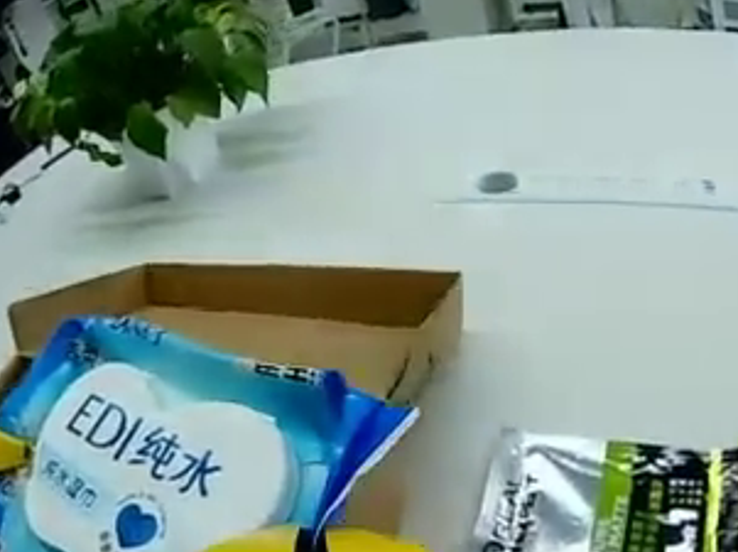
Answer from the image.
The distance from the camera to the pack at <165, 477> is 5.4 inches.
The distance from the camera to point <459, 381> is 12.8 inches.
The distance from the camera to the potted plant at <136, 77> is 22.1 inches.
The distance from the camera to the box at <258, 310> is 15.9 inches.
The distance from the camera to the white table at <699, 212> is 15.1 inches.
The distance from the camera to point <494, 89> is 27.2 inches.
